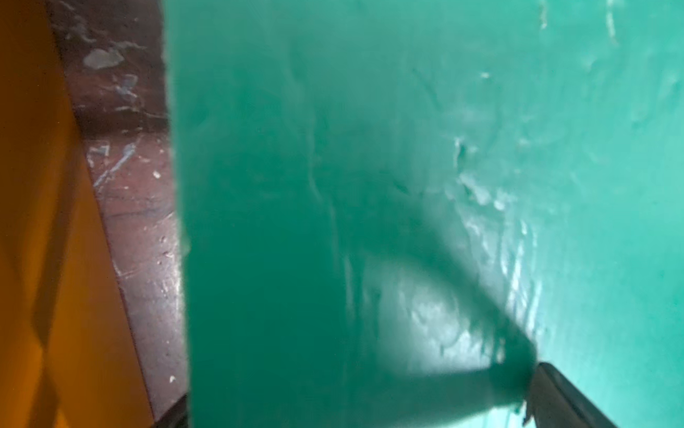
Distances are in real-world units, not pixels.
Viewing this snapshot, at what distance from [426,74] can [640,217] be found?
0.07 meters

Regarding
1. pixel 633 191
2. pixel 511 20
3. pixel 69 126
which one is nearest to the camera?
pixel 511 20

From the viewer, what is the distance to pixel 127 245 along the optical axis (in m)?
0.17

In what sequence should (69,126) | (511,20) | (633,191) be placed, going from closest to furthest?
(511,20), (633,191), (69,126)

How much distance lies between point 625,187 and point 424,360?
6.2cm

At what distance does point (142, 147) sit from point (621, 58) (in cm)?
17.3

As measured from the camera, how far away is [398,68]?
5.8 centimetres

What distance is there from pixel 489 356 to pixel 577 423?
2.0 centimetres

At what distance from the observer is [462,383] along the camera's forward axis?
8.4 centimetres

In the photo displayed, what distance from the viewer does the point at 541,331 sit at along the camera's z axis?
0.281 ft

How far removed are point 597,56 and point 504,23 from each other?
0.079 ft

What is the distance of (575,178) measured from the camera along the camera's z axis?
0.243 feet

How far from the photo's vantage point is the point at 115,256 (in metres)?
0.17

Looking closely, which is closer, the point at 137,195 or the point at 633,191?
the point at 633,191

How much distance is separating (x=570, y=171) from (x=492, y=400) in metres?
0.06

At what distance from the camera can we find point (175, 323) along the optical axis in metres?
0.19

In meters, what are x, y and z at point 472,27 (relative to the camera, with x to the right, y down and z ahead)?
(0.023, -0.031, 0.058)

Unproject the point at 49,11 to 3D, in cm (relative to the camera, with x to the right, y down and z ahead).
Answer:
(-10.8, -7.1, 13.6)

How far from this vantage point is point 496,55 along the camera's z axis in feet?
0.20

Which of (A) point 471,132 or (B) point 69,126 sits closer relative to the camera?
(A) point 471,132

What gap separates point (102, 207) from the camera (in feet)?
0.54

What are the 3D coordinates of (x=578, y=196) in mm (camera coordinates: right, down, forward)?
(55, -4, 76)
